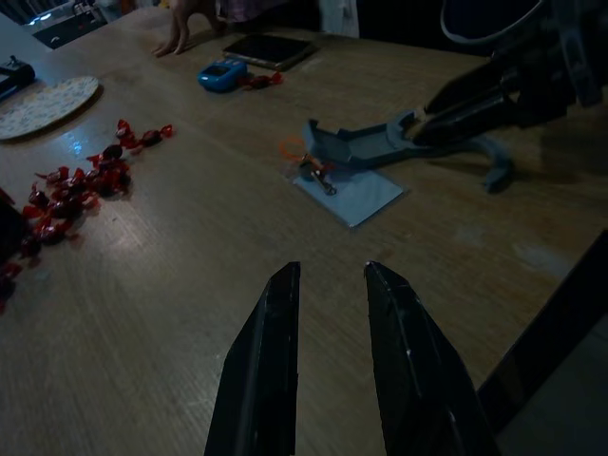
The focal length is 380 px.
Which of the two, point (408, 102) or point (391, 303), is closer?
point (391, 303)

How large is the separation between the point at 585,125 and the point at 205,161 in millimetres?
344

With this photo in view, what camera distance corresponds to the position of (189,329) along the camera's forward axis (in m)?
0.263

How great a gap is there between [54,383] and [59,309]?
68 mm

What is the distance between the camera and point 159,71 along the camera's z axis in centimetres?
62.6

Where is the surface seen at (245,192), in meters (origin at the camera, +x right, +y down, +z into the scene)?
(-0.054, -0.033, 0.350)

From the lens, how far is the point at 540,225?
0.249m

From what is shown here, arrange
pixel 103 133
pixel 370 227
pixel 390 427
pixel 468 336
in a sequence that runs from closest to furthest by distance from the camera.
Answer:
pixel 390 427
pixel 468 336
pixel 370 227
pixel 103 133

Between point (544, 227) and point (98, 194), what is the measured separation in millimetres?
417

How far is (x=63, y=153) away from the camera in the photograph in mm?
502

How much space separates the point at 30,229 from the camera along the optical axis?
0.390 m

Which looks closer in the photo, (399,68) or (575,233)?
(575,233)

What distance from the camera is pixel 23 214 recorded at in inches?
15.99

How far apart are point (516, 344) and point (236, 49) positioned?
555 mm

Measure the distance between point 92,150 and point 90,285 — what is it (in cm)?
24.2

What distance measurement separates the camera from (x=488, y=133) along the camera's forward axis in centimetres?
32.5

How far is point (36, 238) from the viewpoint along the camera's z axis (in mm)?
374

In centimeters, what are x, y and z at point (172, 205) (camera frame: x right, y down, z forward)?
(-12.6, -2.2, 36.4)

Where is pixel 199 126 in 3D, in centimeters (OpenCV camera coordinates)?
(-12.7, -12.3, 45.9)

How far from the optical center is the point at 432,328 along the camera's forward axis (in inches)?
3.12

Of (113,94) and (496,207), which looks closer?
(496,207)

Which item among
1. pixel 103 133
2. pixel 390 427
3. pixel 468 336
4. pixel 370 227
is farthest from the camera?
pixel 103 133

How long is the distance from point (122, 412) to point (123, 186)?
250 mm
